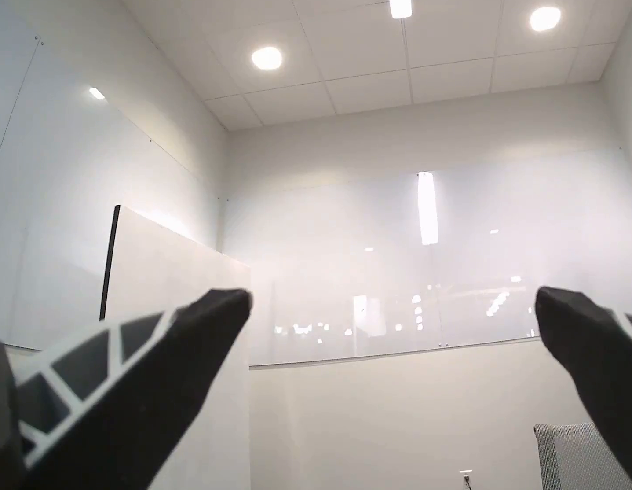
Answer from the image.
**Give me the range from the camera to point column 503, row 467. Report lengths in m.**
2.370 m

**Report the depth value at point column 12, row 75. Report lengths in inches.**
63.5 in

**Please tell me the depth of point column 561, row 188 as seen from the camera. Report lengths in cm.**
270.8 cm

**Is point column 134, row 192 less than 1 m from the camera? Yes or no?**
No

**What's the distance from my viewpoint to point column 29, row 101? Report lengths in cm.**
170.9 cm

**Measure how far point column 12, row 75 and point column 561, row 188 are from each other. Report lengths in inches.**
123.1 in

